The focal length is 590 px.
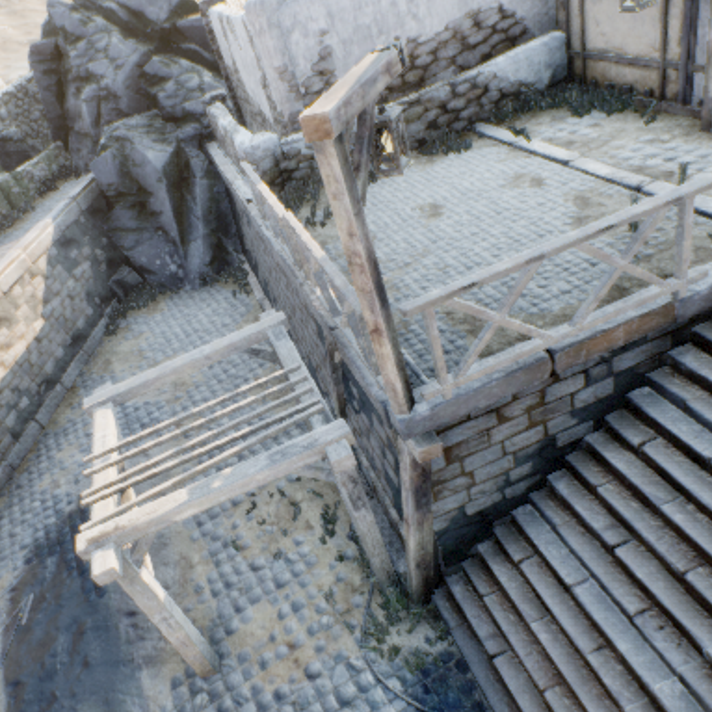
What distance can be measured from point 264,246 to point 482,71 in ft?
17.1

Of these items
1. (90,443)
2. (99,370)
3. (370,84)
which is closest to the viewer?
(370,84)

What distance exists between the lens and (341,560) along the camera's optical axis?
28.7ft

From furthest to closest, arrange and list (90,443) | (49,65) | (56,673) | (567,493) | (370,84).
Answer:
(49,65) > (90,443) > (56,673) > (567,493) > (370,84)

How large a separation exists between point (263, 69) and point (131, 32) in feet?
31.3

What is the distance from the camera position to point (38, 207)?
57.7 feet

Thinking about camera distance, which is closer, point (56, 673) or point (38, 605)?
point (56, 673)

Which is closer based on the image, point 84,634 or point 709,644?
point 709,644

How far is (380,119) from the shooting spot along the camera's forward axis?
5.53 metres

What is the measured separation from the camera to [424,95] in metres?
11.4

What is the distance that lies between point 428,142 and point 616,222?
661 cm

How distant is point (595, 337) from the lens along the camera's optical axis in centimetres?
634

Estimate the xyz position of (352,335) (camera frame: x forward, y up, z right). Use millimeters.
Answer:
(7083, 223, -98)

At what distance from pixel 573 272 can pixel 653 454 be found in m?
2.17

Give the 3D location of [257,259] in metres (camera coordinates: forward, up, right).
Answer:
(14.78, 2.38, -2.55)

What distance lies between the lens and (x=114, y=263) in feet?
59.7

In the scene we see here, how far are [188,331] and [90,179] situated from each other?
645 cm

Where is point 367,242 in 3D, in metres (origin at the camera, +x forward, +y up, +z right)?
(5.01, 0.92, 0.05)

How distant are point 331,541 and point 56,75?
18.7 metres

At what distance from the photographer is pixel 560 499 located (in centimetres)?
726

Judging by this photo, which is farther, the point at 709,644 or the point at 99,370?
the point at 99,370

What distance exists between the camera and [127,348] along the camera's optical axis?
51.8 feet

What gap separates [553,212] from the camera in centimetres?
853
